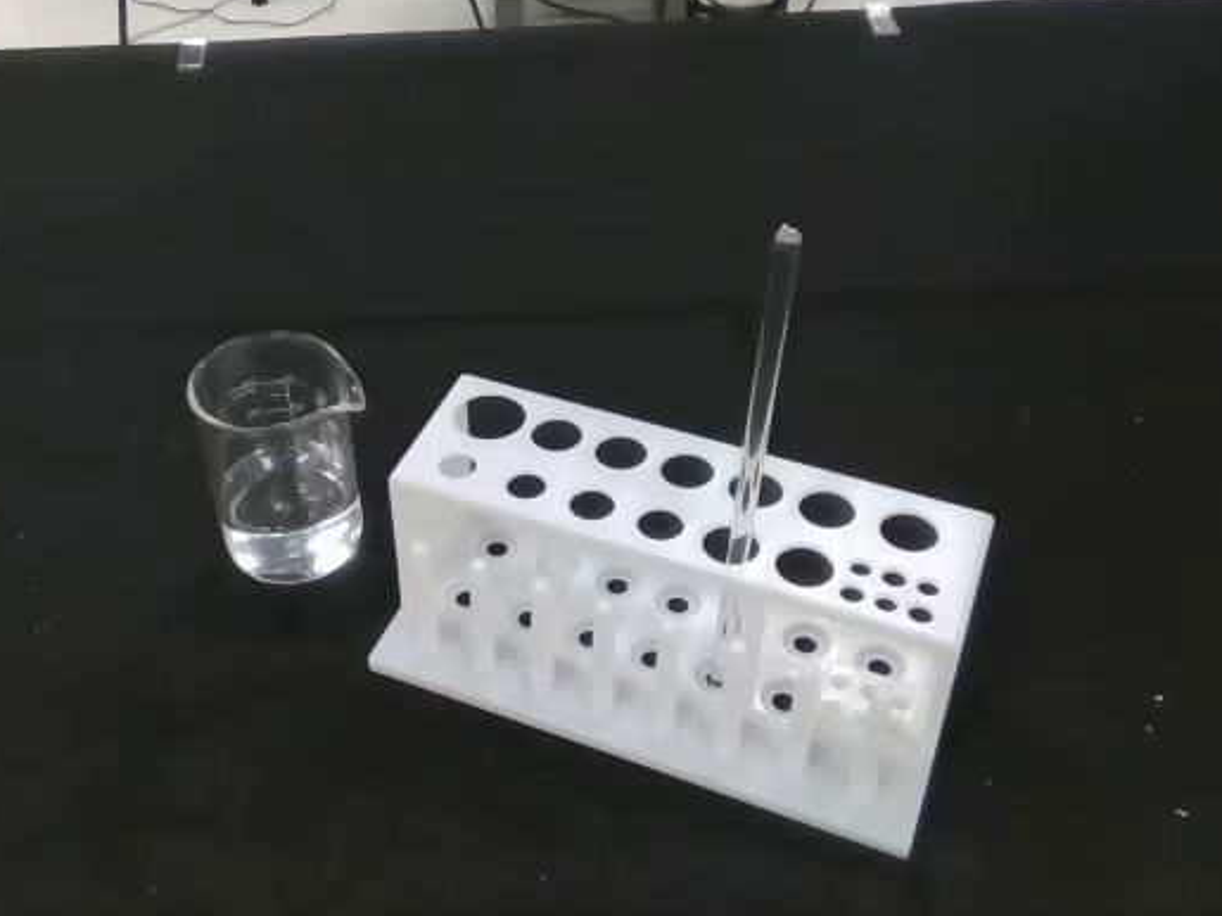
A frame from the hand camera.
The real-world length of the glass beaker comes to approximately 0.11 meters.
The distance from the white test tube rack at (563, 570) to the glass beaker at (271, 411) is 0.17 meters.
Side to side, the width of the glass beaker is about 0.06 meters.
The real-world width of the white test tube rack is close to 0.13 meters.
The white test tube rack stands 0.09 meters high.
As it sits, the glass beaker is 0.10 meters tall.
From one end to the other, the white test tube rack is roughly 0.22 meters.
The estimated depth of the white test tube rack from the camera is 0.58 meters.
